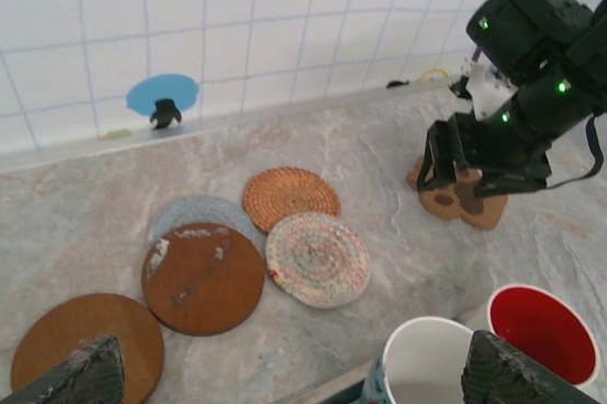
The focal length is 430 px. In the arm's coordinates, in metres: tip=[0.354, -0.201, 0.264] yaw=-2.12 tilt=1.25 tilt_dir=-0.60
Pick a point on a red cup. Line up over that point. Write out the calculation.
Red cup: at (543, 332)
Spot straight below the gripper: below the image
Gap right in the image ≈ 0.240 m
Gap up in the image ≈ 0.127 m
Image right, in the arm's axes = (cos(yaw), sin(yaw)) = (cos(-2.12), sin(-2.12)) = (-0.522, -0.853)
Image up, in the arm's axes = (-sin(yaw), cos(yaw)) = (0.853, -0.522)
Move = gap right * image right + gap up * image up = 0.240 * (-0.522, -0.853) + 0.127 * (0.853, -0.522) = (-0.017, -0.271) m
New position = tip + move = (0.354, -0.201) + (-0.017, -0.271) = (0.337, -0.472) m
Length of the move = sqrt((-0.017)^2 + (-0.271)^2) = 0.272 m
Lined up before the move (within 0.02 m)? 0.272 >= 0.02, so no
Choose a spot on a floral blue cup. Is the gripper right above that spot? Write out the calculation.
Floral blue cup: at (427, 382)
Spot straight below the gripper: below the image
Gap right in the image ≈ 0.140 m
Gap up in the image ≈ 0.089 m
Image right, in the arm's axes = (cos(yaw), sin(yaw)) = (cos(-2.12), sin(-2.12)) = (-0.522, -0.853)
Image up, in the arm's axes = (-sin(yaw), cos(yaw)) = (0.853, -0.522)
Move = gap right * image right + gap up * image up = 0.140 * (-0.522, -0.853) + 0.089 * (0.853, -0.522) = (0.003, -0.166) m
New position = tip + move = (0.354, -0.201) + (0.003, -0.166) = (0.357, -0.367) m
Length of the move = sqrt(0.003^2 + (-0.166)^2) = 0.166 m
Lined up (within 0.02 m)? 0.166 >= 0.02, so no
